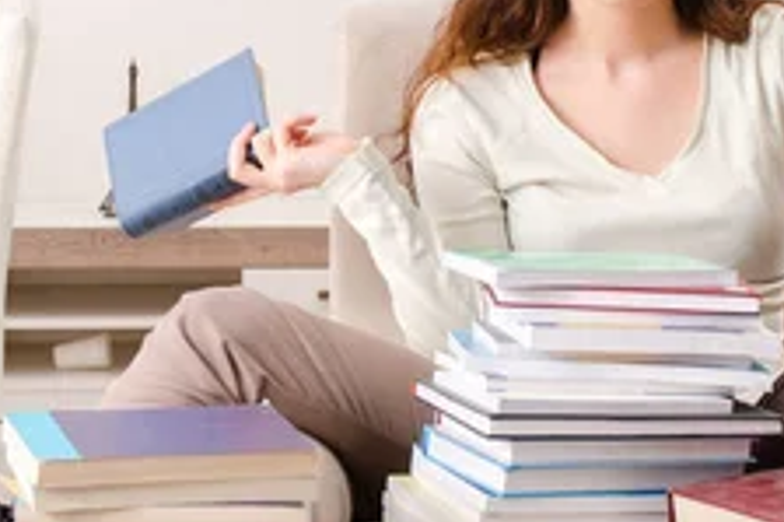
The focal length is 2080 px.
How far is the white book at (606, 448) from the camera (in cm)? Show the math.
Opposite edges: (422, 437), (751, 459)
Actual size: about 25.2 cm
Size in the image = sqrt((751 - 422)^2 + (459 - 437)^2) = 330 px
Depth = focal length * actual size / size in the image = 2080 * 25.2 / 330 = 158.8 cm
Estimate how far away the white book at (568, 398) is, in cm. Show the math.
Opposite edges: (430, 385), (732, 411)
Actual size: about 22.8 cm
Size in the image = sqrt((732 - 430)^2 + (411 - 385)^2) = 303 px
Depth = focal length * actual size / size in the image = 2080 * 22.8 / 303 = 156.5 cm
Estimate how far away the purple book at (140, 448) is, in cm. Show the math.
Opposite edges: (4, 456), (312, 442)
Actual size: about 21.9 cm
Size in the image = sqrt((312 - 4)^2 + (456 - 442)^2) = 308 px
Depth = focal length * actual size / size in the image = 2080 * 21.9 / 308 = 147.9 cm
